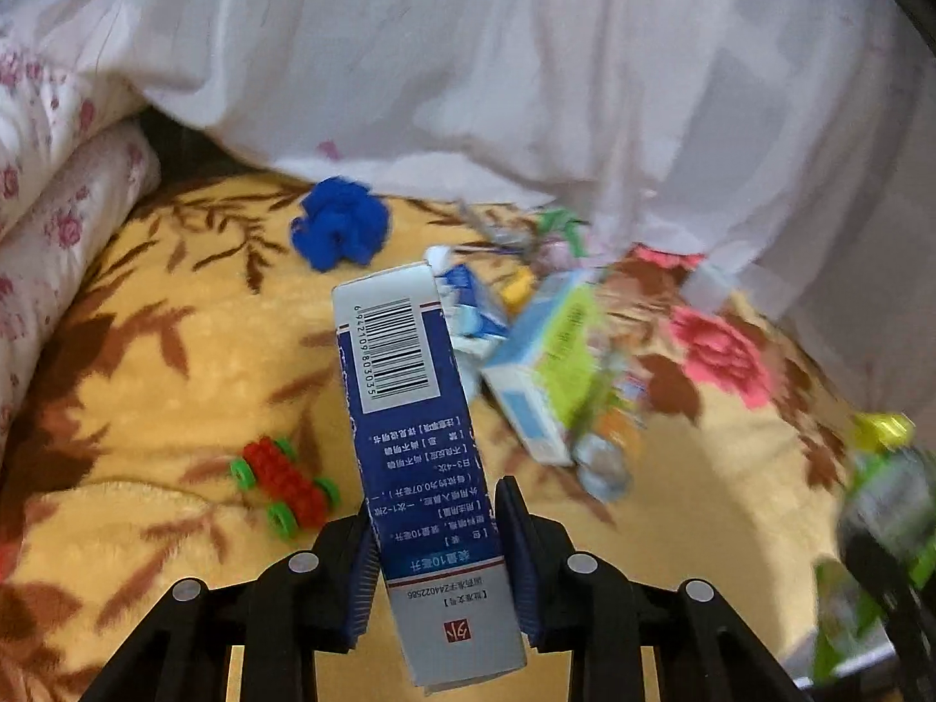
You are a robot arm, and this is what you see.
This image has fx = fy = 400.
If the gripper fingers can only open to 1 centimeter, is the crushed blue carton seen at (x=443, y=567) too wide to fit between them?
yes

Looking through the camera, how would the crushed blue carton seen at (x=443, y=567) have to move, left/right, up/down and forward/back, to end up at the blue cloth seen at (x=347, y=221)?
left by 8.6 centimeters, then up by 19.5 centimeters, then forward by 22.8 centimeters

